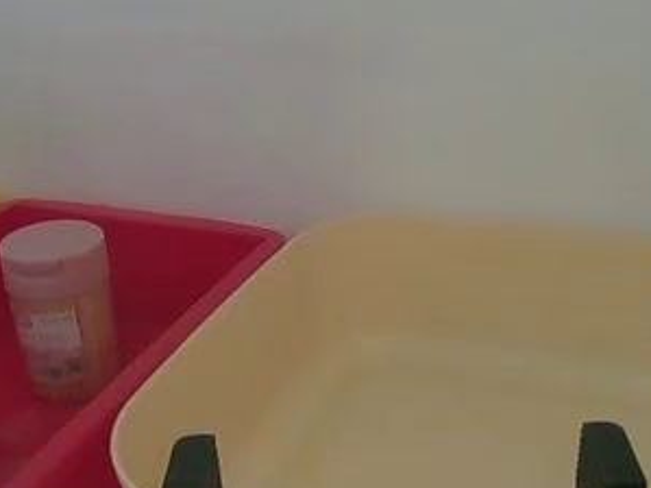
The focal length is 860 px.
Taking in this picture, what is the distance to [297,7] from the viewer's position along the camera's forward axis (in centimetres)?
44.9

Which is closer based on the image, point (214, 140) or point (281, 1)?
point (281, 1)

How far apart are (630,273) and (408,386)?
0.128 m

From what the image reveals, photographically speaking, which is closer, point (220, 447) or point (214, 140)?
point (220, 447)

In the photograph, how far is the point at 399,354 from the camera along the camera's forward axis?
471mm

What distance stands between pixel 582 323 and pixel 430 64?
0.514 feet

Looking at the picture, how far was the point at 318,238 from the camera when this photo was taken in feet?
1.468

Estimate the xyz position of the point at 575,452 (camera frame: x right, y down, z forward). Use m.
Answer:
(0.119, 0.099, 0.397)

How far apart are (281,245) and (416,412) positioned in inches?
4.39

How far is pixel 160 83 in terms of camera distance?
49.2 cm

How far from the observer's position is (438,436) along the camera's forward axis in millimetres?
411

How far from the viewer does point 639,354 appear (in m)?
0.437

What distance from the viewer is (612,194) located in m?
0.435

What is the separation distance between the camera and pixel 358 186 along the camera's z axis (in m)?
0.479

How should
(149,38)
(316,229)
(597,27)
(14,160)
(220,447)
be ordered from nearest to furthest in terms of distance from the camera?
(220,447)
(597,27)
(316,229)
(149,38)
(14,160)

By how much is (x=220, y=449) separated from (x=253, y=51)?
216 mm

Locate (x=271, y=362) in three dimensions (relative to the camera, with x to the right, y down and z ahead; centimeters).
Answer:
(-2.6, 5.7, 40.8)

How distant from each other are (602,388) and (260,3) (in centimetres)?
26.9

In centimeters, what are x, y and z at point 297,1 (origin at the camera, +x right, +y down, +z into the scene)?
(-1.4, -12.5, 44.7)

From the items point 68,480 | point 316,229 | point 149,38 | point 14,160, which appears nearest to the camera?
point 68,480

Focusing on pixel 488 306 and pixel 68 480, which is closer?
pixel 68 480

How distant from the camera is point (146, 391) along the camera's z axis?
1.013 feet

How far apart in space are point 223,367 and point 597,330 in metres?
0.202
